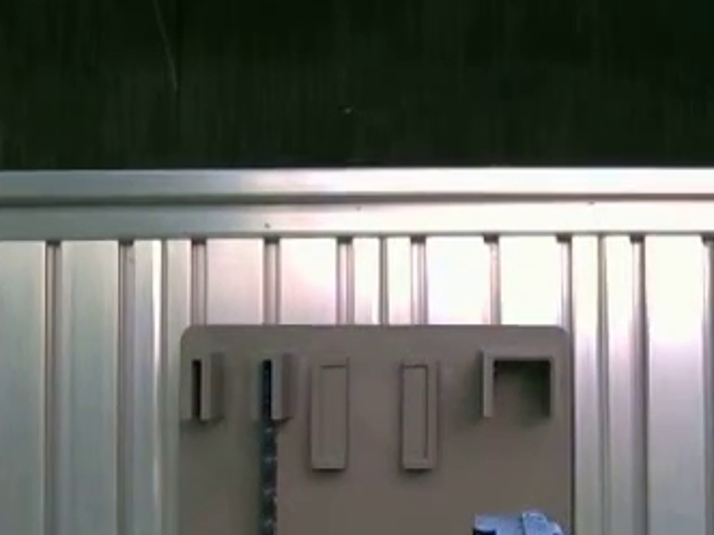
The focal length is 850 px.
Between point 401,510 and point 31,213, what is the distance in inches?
10.09

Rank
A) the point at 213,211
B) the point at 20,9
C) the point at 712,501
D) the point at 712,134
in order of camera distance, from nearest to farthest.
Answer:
1. the point at 712,501
2. the point at 213,211
3. the point at 712,134
4. the point at 20,9

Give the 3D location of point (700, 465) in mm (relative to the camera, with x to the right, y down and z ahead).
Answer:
(184, 106, 430)

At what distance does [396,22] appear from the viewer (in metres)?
1.318

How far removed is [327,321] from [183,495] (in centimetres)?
11.9

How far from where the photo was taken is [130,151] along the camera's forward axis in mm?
1351

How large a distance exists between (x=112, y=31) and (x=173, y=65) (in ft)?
0.347

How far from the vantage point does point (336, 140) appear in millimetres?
1308

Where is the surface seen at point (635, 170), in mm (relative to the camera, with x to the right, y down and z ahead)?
(151, -53, 453)

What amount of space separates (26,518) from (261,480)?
134 millimetres

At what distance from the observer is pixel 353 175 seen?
47.3 cm

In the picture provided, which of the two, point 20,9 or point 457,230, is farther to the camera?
point 20,9

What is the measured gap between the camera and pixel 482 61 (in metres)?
1.293

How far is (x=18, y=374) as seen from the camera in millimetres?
484

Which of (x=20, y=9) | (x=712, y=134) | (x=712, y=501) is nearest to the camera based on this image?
(x=712, y=501)

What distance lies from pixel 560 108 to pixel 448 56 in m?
0.184

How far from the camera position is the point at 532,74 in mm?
1281

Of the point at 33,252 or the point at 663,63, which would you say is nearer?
the point at 33,252

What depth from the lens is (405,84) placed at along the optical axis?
4.281 ft

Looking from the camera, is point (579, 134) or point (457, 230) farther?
point (579, 134)

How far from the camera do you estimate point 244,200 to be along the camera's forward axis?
0.480 meters

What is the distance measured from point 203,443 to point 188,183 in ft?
0.459

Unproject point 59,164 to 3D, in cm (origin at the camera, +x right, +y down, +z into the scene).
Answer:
(-43.9, -15.0, 136.8)
